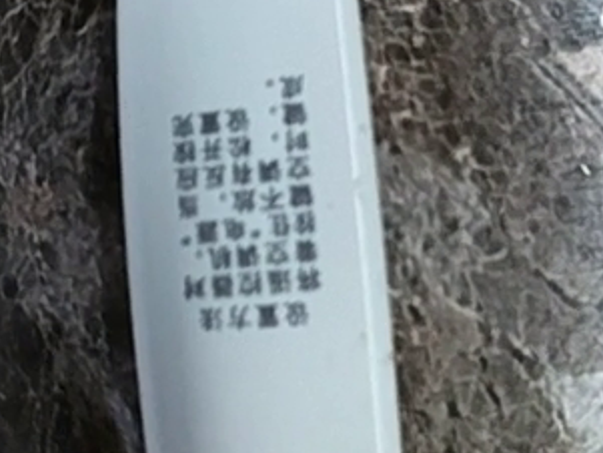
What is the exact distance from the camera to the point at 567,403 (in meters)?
0.097

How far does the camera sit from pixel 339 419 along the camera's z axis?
2.82 inches

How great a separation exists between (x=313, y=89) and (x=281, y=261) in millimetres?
19

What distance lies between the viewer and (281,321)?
72mm

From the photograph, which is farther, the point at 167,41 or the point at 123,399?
the point at 123,399

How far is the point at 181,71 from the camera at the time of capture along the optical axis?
0.075 metres

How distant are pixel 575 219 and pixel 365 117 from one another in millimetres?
43

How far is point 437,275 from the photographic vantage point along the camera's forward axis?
99 mm

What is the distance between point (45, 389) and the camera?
0.347 feet

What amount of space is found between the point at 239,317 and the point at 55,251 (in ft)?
0.153

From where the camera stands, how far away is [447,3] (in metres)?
0.099

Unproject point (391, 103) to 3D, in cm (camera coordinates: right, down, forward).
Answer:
(1.3, -1.8, 10.0)

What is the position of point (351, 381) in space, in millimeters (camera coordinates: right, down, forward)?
(5, 16, 72)

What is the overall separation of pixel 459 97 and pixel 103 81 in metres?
0.055

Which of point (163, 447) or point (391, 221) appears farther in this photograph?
point (391, 221)

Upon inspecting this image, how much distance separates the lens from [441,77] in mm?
99

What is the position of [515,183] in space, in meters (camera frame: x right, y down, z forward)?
(0.032, -0.006, 0.098)

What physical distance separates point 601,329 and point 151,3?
3.09 inches

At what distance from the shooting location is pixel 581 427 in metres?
0.097

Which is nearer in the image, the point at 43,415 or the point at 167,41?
the point at 167,41
